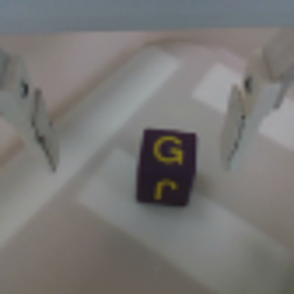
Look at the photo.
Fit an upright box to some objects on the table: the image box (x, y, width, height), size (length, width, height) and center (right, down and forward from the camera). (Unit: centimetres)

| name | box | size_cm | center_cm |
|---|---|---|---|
| dark purple cube | [136, 130, 60, 76] | [3.7, 3.5, 3.7] | [1.1, 1.5, 24.0] |

